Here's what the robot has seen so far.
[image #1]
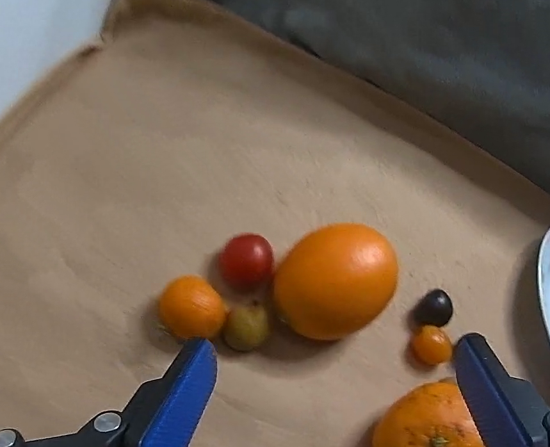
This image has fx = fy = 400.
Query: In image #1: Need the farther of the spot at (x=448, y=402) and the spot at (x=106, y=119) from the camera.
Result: the spot at (x=106, y=119)
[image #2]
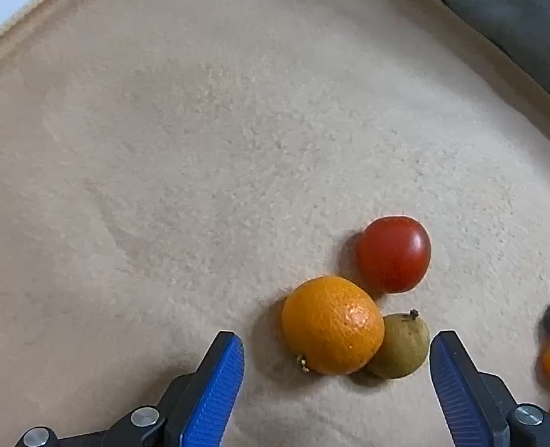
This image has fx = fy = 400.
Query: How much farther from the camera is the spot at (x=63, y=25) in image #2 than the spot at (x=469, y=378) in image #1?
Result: 6.8 cm
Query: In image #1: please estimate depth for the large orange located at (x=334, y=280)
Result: ~20.5 cm
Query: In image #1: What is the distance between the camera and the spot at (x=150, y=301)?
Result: ~22.1 cm
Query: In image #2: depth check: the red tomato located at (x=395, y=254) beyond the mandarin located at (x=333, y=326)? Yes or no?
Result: yes
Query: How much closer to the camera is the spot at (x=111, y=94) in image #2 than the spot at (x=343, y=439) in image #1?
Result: 4.8 cm
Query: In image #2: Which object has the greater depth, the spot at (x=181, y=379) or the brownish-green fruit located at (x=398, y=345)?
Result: the brownish-green fruit located at (x=398, y=345)
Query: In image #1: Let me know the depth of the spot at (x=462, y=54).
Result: ~26.5 cm
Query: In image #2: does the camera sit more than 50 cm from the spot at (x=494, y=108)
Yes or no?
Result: no
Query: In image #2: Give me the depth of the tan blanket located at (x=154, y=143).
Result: ~15.8 cm
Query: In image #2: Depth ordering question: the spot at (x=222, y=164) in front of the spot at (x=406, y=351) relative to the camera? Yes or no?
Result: no
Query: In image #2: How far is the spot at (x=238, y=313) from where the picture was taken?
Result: ~14.6 cm
